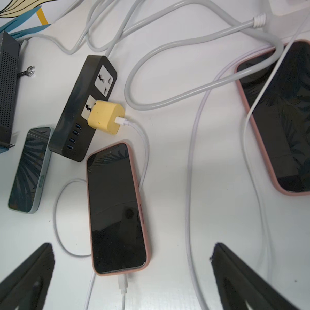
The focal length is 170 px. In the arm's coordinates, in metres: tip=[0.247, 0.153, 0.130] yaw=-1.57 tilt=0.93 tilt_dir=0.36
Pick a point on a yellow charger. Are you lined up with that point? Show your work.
Yellow charger: pixel (105, 116)
Where the gripper would land if lowered straight down: (177, 239)
Offset right in the picture ≈ -0.084 m
Offset up in the picture ≈ 0.151 m
Picture right, in the arm's axes = (cos(yaw), sin(yaw)) = (cos(-1.57), sin(-1.57)) = (0.001, -1.000)
Picture up, in the arm's axes = (-sin(yaw), cos(yaw)) = (1.000, 0.001)
Move = offset right × picture right + offset up × picture up = -0.084 × (0.001, -1.000) + 0.151 × (1.000, 0.001) = (0.151, 0.084) m
Goal = tip + move = (0.247, 0.153) + (0.151, 0.084) = (0.398, 0.237) m
Length of the move = √(0.151² + 0.084²) = 0.173 m
Lined up (within 0.02 m)? 0.173 ≥ 0.02, so no
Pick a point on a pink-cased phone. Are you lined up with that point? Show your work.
Pink-cased phone: pixel (117, 209)
Where the gripper would land if lowered straight down: (177, 239)
Offset right in the picture ≈ -0.070 m
Offset up in the picture ≈ 0.031 m
Picture right, in the arm's axes = (cos(yaw), sin(yaw)) = (cos(-1.57), sin(-1.57)) = (0.001, -1.000)
Picture up, in the arm's axes = (-sin(yaw), cos(yaw)) = (1.000, 0.001)
Move = offset right × picture right + offset up × picture up = -0.070 × (0.001, -1.000) + 0.031 × (1.000, 0.001) = (0.031, 0.070) m
Goal = tip + move = (0.247, 0.153) + (0.031, 0.070) = (0.278, 0.223) m
Length of the move = √(0.031² + 0.070²) = 0.077 m
Lined up (within 0.02 m)? 0.077 ≥ 0.02, so no
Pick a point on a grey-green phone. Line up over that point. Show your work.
Grey-green phone: pixel (30, 169)
Where the gripper would land if lowered straight down: (177, 239)
Offset right in the picture ≈ -0.255 m
Offset up in the picture ≈ 0.101 m
Picture right, in the arm's axes = (cos(yaw), sin(yaw)) = (cos(-1.57), sin(-1.57)) = (0.001, -1.000)
Picture up, in the arm's axes = (-sin(yaw), cos(yaw)) = (1.000, 0.001)
Move = offset right × picture right + offset up × picture up = -0.255 × (0.001, -1.000) + 0.101 × (1.000, 0.001) = (0.101, 0.255) m
Goal = tip + move = (0.247, 0.153) + (0.101, 0.255) = (0.348, 0.408) m
Length of the move = √(0.101² + 0.255²) = 0.274 m
Lined up before moving (within 0.02 m)? 0.274 ≥ 0.02, so no
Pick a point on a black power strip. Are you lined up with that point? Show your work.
Black power strip: pixel (83, 107)
Where the gripper would land if lowered straight down: (177, 239)
Offset right in the picture ≈ -0.113 m
Offset up in the picture ≈ 0.164 m
Picture right, in the arm's axes = (cos(yaw), sin(yaw)) = (cos(-1.57), sin(-1.57)) = (0.001, -1.000)
Picture up, in the arm's axes = (-sin(yaw), cos(yaw)) = (1.000, 0.001)
Move = offset right × picture right + offset up × picture up = -0.113 × (0.001, -1.000) + 0.164 × (1.000, 0.001) = (0.164, 0.113) m
Goal = tip + move = (0.247, 0.153) + (0.164, 0.113) = (0.411, 0.266) m
Length of the move = √(0.164² + 0.113²) = 0.199 m
Lined up (within 0.02 m)? 0.199 ≥ 0.02, so no
